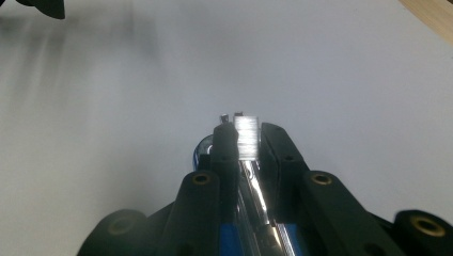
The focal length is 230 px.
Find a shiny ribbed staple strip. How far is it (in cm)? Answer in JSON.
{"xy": [246, 123], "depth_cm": 9.7}
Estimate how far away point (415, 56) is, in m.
0.224
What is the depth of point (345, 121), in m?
0.183
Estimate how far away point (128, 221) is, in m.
0.057
